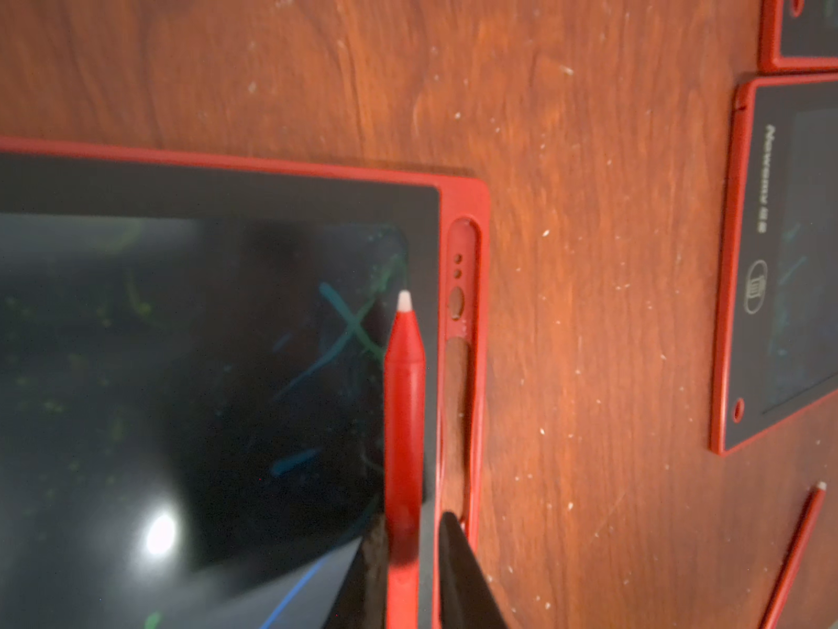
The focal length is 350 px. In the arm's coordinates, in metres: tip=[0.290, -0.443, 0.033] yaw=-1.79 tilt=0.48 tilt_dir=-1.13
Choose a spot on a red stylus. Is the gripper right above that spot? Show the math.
Red stylus: pixel (404, 355)
Going straight down, the gripper lands at: (416, 524)
Error right in the picture ≈ -0.007 m
Error up in the picture ≈ 0.048 m
Picture right, in the arm's axes = (cos(yaw), sin(yaw)) = (cos(-1.79), sin(-1.79)) = (-0.217, -0.976)
Picture up, in the arm's axes = (-sin(yaw), cos(yaw)) = (0.976, -0.217)
Move = error right × picture right + error up × picture up = -0.007 × (-0.217, -0.976) + 0.048 × (0.976, -0.217) = (0.048, -0.004) m
Target = tip + move = (0.290, -0.443) + (0.048, -0.004) = (0.338, -0.447) m
Distance to move = √(0.048² + (-0.004)²) = 0.048 m
Lined up (within 0.02 m)? 0.048 ≥ 0.02, so no
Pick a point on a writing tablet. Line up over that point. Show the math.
Writing tablet: pixel (823, 263)
Going straight down, the gripper lands at: (416, 524)
Error right in the picture ≈ 0.204 m
Error up in the picture ≈ 0.063 m
Picture right, in the arm's axes = (cos(yaw), sin(yaw)) = (cos(-1.79), sin(-1.79)) = (-0.217, -0.976)
Picture up, in the arm's axes = (-sin(yaw), cos(yaw)) = (0.976, -0.217)
Move = error right × picture right + error up × picture up = 0.204 × (-0.217, -0.976) + 0.063 × (0.976, -0.217) = (0.017, -0.213) m
Target = tip + move = (0.290, -0.443) + (0.017, -0.213) = (0.307, -0.656) m
Distance to move = √(0.017² + (-0.213)²) = 0.214 m
Lined up before the move (within 0.02 m)? 0.214 ≥ 0.02, so no
